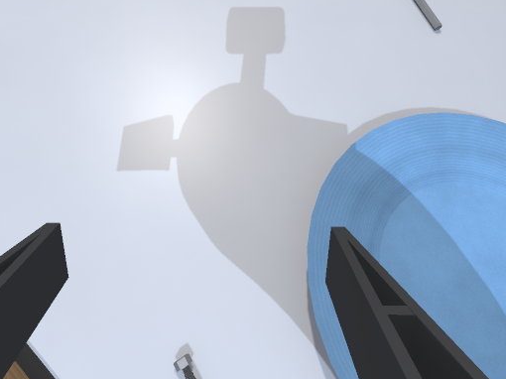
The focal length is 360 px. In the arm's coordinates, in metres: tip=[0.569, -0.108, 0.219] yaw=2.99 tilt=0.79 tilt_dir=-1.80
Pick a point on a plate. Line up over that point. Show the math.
Plate: at (493, 250)
Spot straight below the gripper: (199, 294)
Gap right in the picture ≈ 0.178 m
Gap up in the picture ≈ 0.028 m
Picture right, in the arm's axes = (cos(yaw), sin(yaw)) = (cos(2.99), sin(2.99)) = (-0.989, 0.151)
Picture up, in the arm's axes = (-sin(yaw), cos(yaw)) = (-0.151, -0.989)
Move = gap right × picture right + gap up × picture up = 0.178 × (-0.989, 0.151) + 0.028 × (-0.151, -0.989) = (-0.180, -0.001) m
New position = tip + move = (0.569, -0.108) + (-0.180, -0.001) = (0.389, -0.109) m
Length of the move = √((-0.180)² + (-0.001)²) = 0.180 m
Lined up before moving (within 0.02 m)? 0.180 ≥ 0.02, so no
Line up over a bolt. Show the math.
Bolt: at (186, 369)
Spot straight below the gripper: (199, 294)
Gap right in the picture ≈ -0.006 m
Gap up in the picture ≈ -0.036 m
Picture right, in the arm's axes = (cos(yaw), sin(yaw)) = (cos(2.99), sin(2.99)) = (-0.989, 0.151)
Picture up, in the arm's axes = (-sin(yaw), cos(yaw)) = (-0.151, -0.989)
Move = gap right × picture right + gap up × picture up = -0.006 × (-0.989, 0.151) + (-0.036) × (-0.151, -0.989) = (0.011, 0.035) m
New position = tip + move = (0.569, -0.108) + (0.011, 0.035) = (0.580, -0.073) m
Length of the move = √(0.011² + 0.035²) = 0.037 m
Lined up before moving (within 0.02 m)? 0.037 ≥ 0.02, so no
